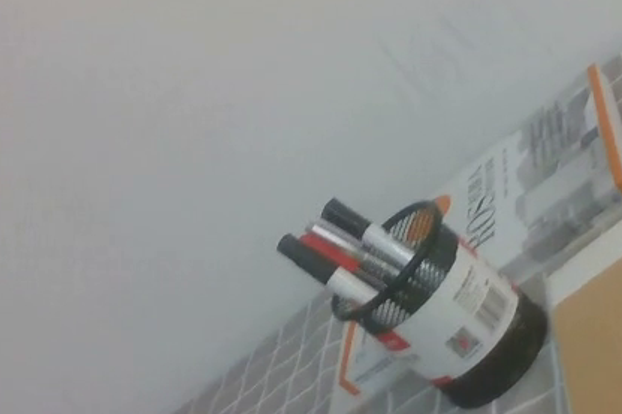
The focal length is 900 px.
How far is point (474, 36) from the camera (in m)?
0.756
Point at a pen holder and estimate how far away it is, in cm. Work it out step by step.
Position in the image: (468, 331)
Endpoints: (407, 362), (482, 260)
Span in pixels = √((482 − 407)² + (362 − 260)²) = 127 px
True span ≈ 7.5 cm
Depth = focal length × true span / span in pixels = 900 × 7.5 / 127 = 53.1 cm
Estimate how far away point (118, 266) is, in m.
0.905
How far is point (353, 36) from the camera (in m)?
0.757
